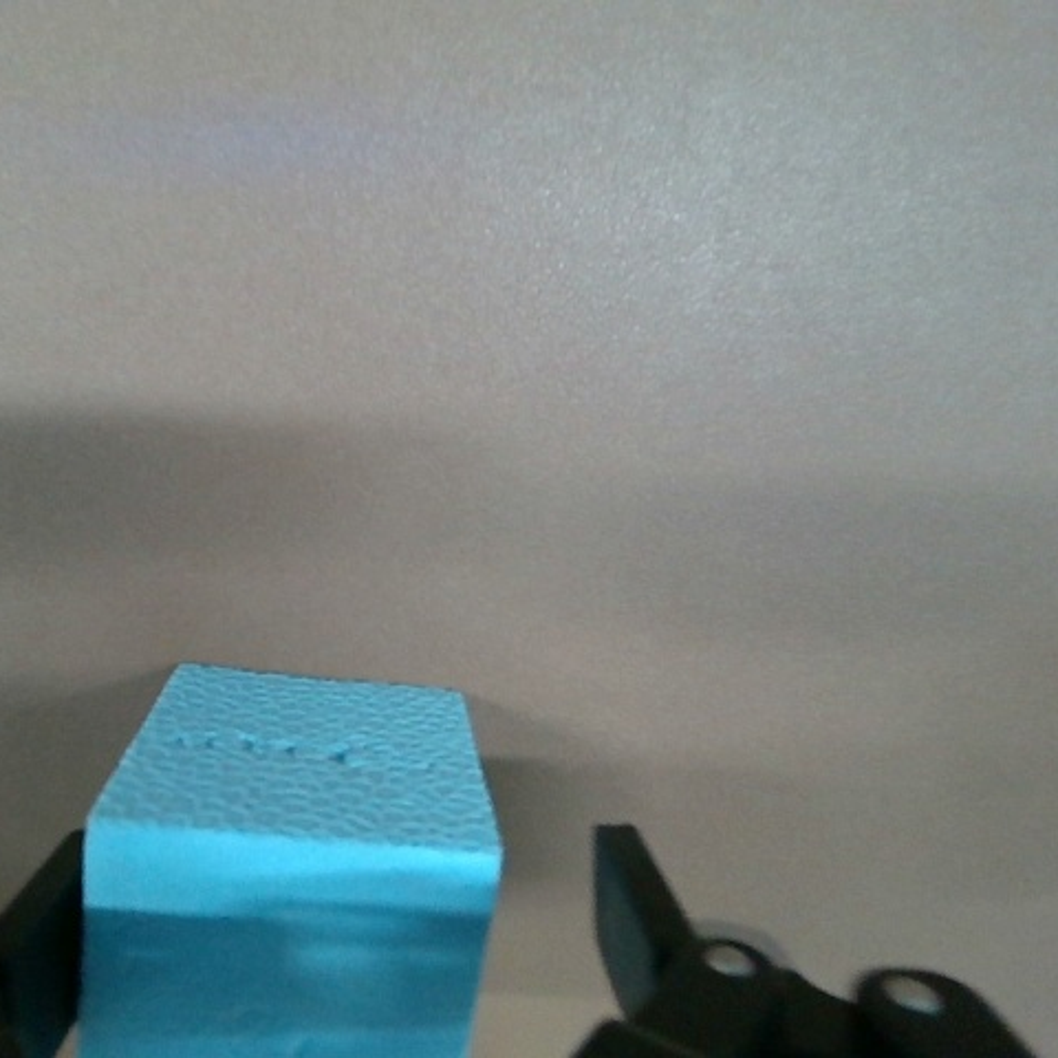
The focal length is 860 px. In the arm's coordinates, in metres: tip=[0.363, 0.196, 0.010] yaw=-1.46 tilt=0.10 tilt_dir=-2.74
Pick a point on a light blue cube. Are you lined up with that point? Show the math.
Light blue cube: pixel (285, 847)
Where the gripper would land: (357, 842)
Gap right in the picture ≈ -0.008 m
Gap up in the picture ≈ 0.026 m
Picture right, in the arm's axes = (cos(yaw), sin(yaw)) = (cos(-1.46), sin(-1.46)) = (0.111, -0.994)
Picture up, in the arm's axes = (-sin(yaw), cos(yaw)) = (0.994, 0.111)
Move = gap right * picture right + gap up * picture up = -0.008 * (0.111, -0.994) + 0.026 * (0.994, 0.111) = (0.025, 0.011) m
Target = tip + move = (0.363, 0.196) + (0.025, 0.011) = (0.388, 0.207) m
Length of the move = sqrt(0.025^2 + 0.011^2) = 0.027 m
Lined up (within 0.02 m)? 0.027 >= 0.02, so no
